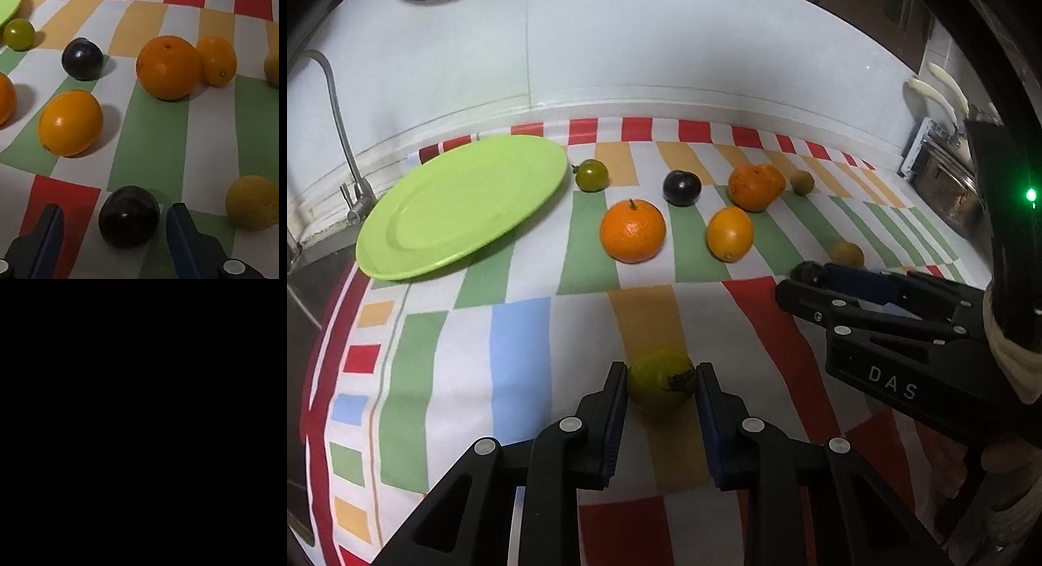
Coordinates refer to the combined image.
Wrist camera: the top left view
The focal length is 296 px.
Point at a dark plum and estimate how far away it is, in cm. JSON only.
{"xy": [128, 216], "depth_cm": 11.5}
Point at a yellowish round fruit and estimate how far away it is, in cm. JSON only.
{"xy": [254, 202], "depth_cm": 11.6}
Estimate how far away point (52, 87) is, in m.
0.204
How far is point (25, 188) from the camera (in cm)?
15.0
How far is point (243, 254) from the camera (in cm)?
11.9
